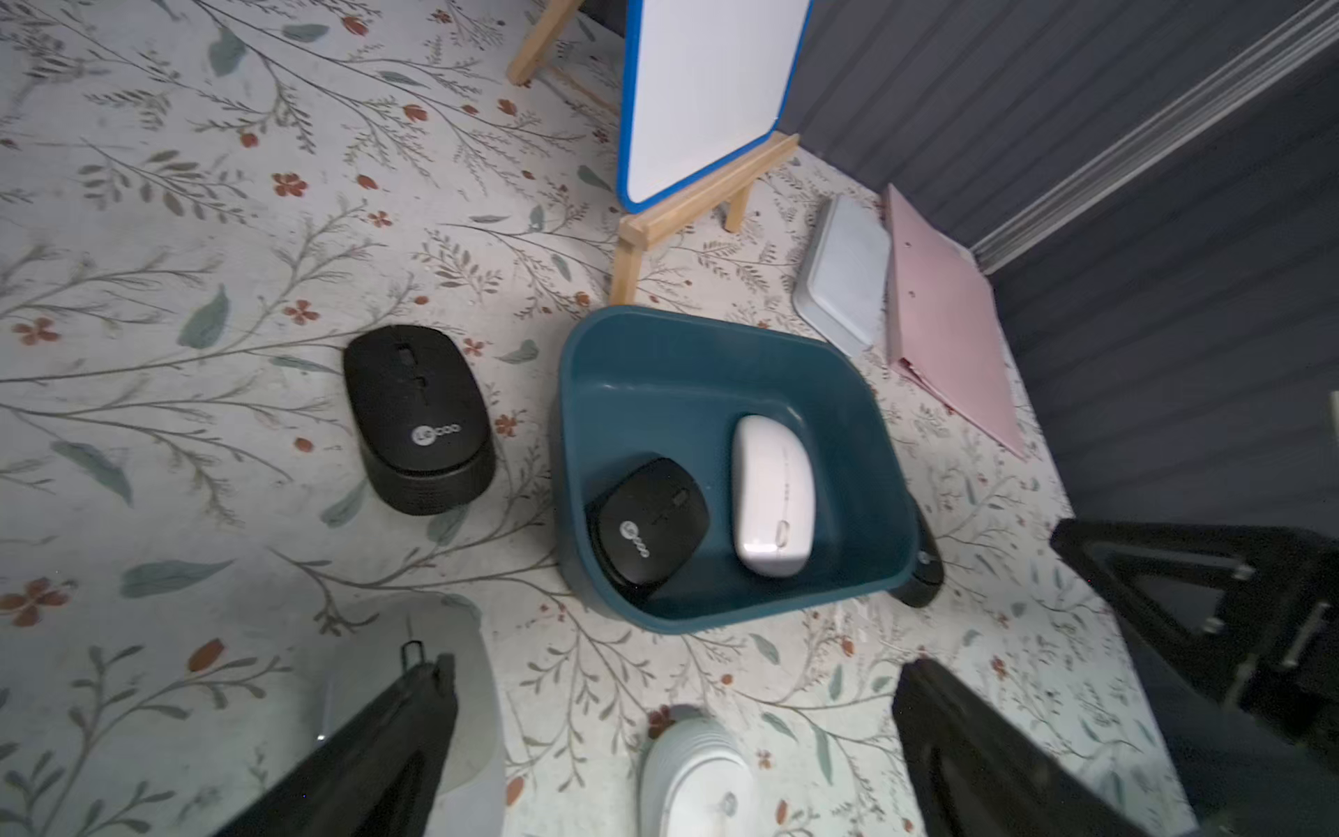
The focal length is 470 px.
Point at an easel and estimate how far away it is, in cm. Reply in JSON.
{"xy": [644, 228], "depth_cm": 27.0}
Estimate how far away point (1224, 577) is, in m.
0.175
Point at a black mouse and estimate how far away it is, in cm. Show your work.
Pixel: (420, 413)
Edges: (400, 325), (441, 511)
Size in the image = √((441 − 400)² + (511 − 325)²) = 190 px
True size ≈ 9.6 cm
Distance from the camera = focal length × true size ÷ size in the image = 470 × 9.6 ÷ 190 = 23.7 cm
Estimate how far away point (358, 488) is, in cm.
22.6
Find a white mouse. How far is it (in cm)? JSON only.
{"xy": [769, 469], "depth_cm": 31.5}
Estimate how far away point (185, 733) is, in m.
0.169
